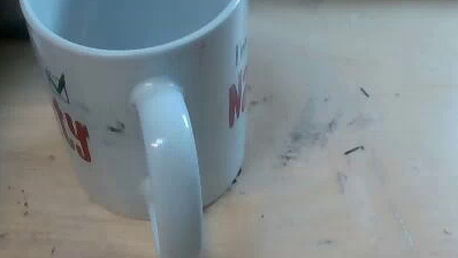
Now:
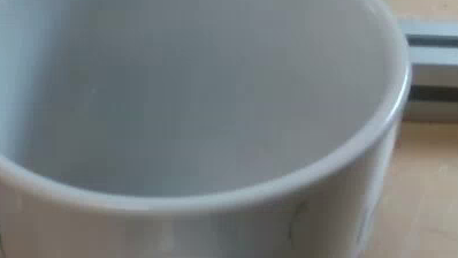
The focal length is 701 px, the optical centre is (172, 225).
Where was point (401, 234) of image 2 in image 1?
[320, 64]
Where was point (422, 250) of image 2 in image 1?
[336, 74]
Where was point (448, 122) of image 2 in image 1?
out of view
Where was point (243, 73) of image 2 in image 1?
out of view
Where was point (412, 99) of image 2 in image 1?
out of view
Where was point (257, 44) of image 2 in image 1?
out of view
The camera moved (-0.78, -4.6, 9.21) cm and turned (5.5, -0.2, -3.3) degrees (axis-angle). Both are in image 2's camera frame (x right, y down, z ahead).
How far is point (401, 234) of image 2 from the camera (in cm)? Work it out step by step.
In image 1: (320, 64)
Lens distortion: small
Without the rotation = (320, 64) rotated by (-5.5, 0.2, 3.3) degrees = (327, 142)
Parallax in y = 142 - 234 = -92 px
Pixels from centre = 142 - 225 = -83 px
Depth = (focal length * move down - pixels from centre * move ahead) / parallax = (701 * (-4.6) - (-83) * 9.21) / (-92) = (-3224.6 - (-764.43)) / (-92) = -2460.17 / (-92) = 26.7 cm
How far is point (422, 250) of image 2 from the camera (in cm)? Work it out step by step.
In image 1: (336, 74)
Lens distortion: small
Without the rotation = (336, 74) rotated by (-5.5, 0.2, 3.3) degrees = (342, 153)
Parallax in y = 153 - 250 = -97 px
Pixels from centre = 153 - 225 = -72 px
Depth = (focal length * move down - pixels from centre * move ahead) / parallax = (701 * (-4.6) - (-72) * 9.21) / (-97) = (-3224.6 - (-663.12)) / (-97) = -2561.48 / (-97) = 26.4 cm
